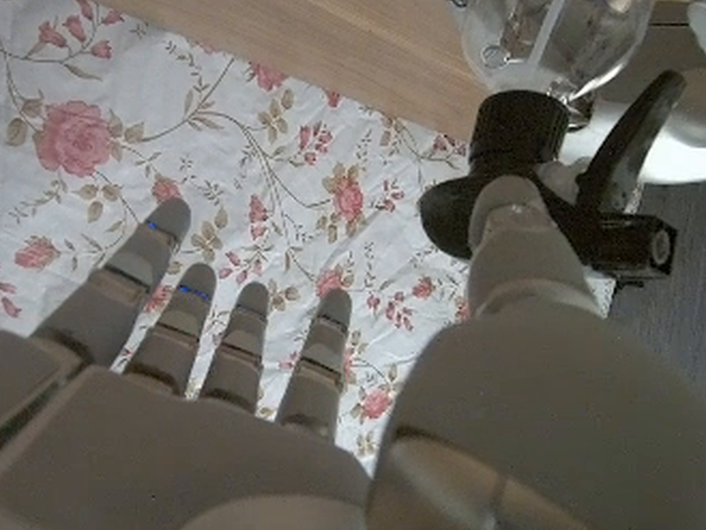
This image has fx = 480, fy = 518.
When you look at this photo, can you tell me which of the two, point <597, 170> or point <666, 159>, is positioned farther away from the camera that took it?

Point <666, 159>.

Pick the nearer of point <436, 93> and point <129, 11>.

Point <129, 11>.

Can you see whether point <413, 168> or point <33, 74> is farther from the camera?

Point <413, 168>.

Depth to point <228, 243>, please.

Approximately 63.3 centimeters.

How far do you reckon point <129, 11> is from point <33, 74>?

Approximately 12.6 centimeters.

